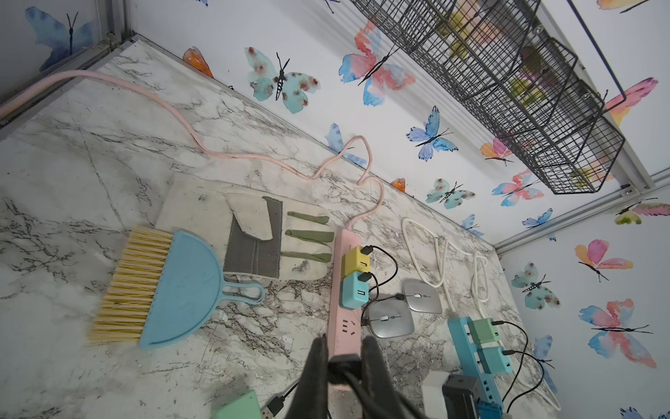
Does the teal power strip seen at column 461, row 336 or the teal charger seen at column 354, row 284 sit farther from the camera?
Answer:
The teal power strip
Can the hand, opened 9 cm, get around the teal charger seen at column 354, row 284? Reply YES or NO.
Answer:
YES
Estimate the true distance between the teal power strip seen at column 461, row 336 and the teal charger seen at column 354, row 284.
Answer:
~32.2 cm
